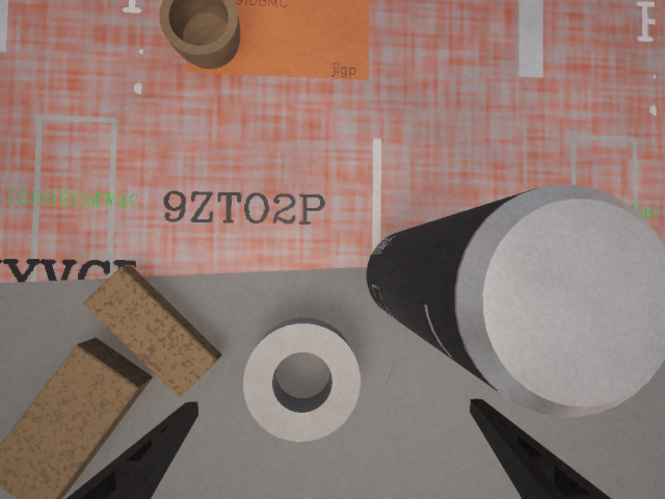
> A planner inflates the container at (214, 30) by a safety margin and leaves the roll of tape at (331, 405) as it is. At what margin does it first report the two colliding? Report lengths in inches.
about 6 inches
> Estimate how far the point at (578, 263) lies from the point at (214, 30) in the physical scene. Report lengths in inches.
about 9 inches
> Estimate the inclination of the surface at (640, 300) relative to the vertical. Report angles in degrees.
about 90°
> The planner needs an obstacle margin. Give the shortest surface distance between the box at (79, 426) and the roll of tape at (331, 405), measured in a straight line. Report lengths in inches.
about 2 inches
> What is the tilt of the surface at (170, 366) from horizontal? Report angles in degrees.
about 0°
